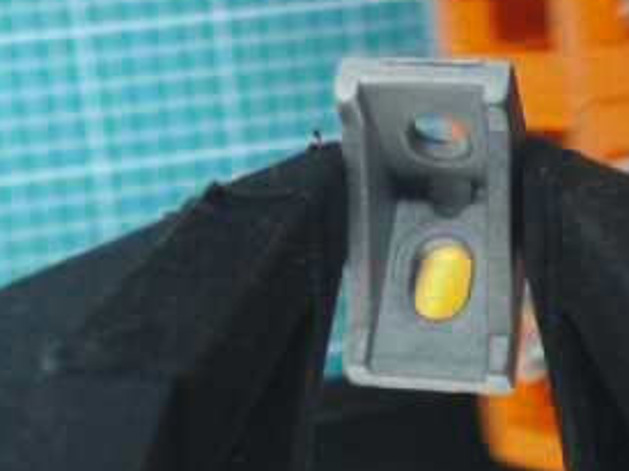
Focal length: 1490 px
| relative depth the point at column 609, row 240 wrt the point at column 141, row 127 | -41.9 cm. |
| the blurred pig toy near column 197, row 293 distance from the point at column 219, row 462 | Not found. |
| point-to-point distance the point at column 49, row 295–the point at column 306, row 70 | 44.0 cm. |
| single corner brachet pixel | column 428, row 221 |
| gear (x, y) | Can't see any gear. |
